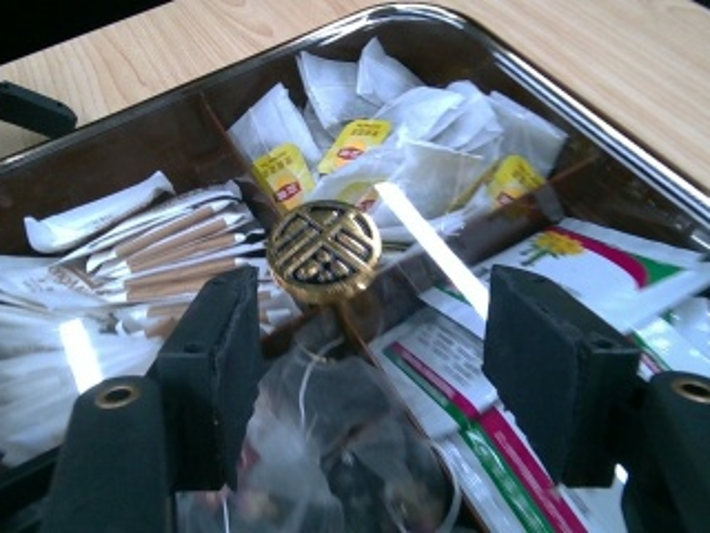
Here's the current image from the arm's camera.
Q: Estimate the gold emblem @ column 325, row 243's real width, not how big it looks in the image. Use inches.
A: 1.2 in
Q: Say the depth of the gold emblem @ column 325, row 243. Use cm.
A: 13.7 cm
